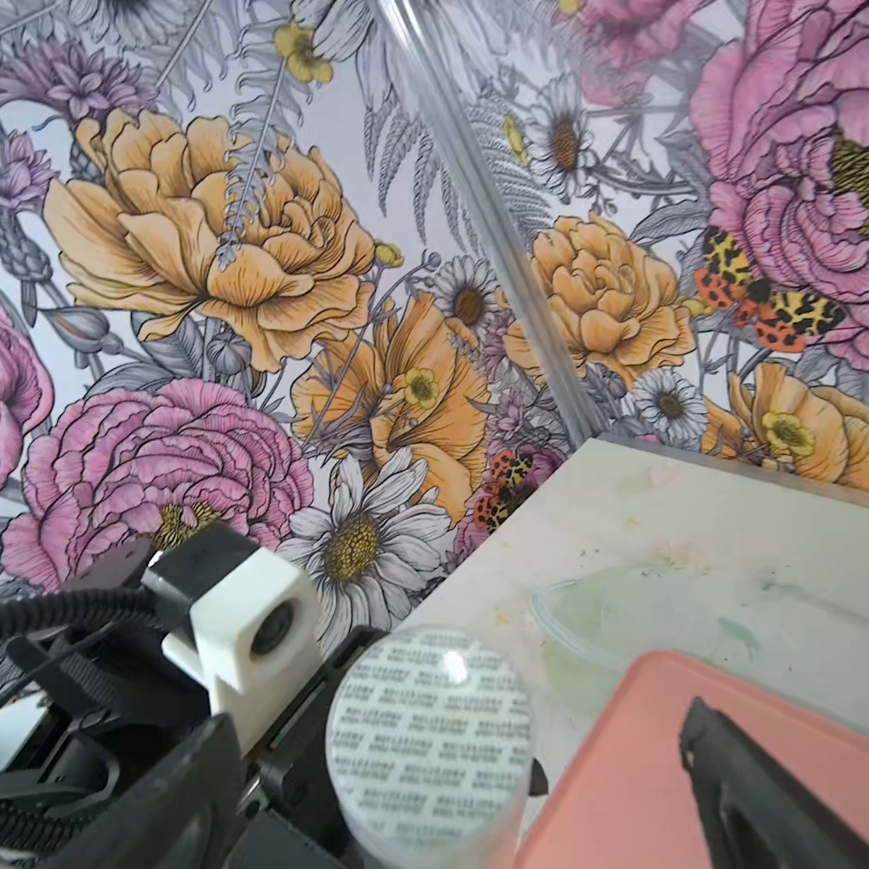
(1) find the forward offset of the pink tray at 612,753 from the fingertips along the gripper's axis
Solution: Approx. 23 centimetres
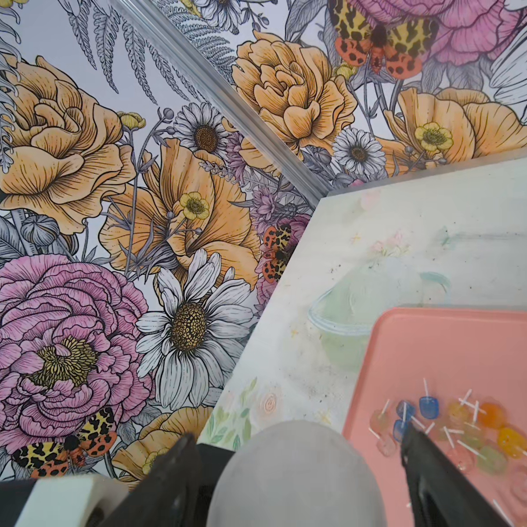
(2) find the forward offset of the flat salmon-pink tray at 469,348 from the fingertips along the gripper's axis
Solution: Approx. 21 centimetres
